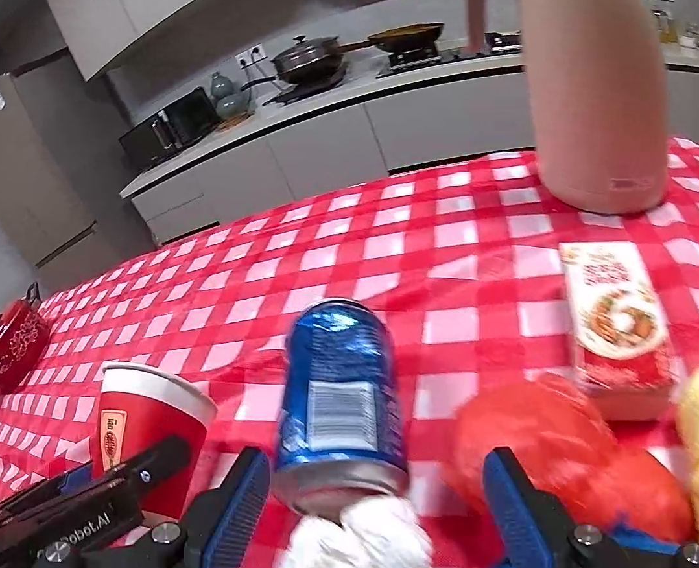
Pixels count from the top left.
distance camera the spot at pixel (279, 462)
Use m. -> 0.150 m
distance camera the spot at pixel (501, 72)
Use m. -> 1.244 m
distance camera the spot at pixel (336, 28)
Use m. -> 1.689 m
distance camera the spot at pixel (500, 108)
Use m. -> 1.316 m
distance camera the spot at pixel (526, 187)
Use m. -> 0.355 m
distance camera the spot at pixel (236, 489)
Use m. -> 0.089 m
